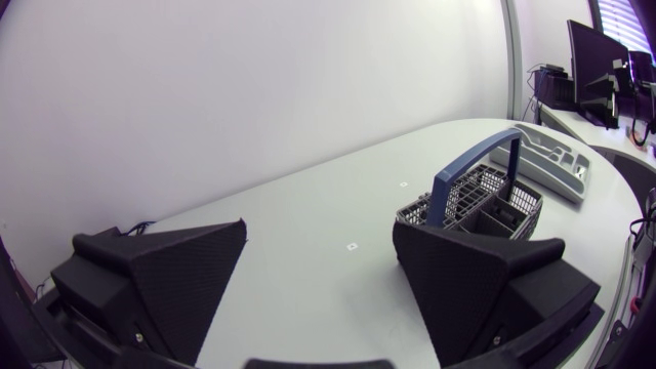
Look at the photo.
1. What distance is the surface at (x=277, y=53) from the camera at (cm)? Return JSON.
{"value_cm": 60.5}
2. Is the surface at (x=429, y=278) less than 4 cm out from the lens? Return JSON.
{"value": false}
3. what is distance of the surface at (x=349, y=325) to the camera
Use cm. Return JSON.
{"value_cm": 28.0}
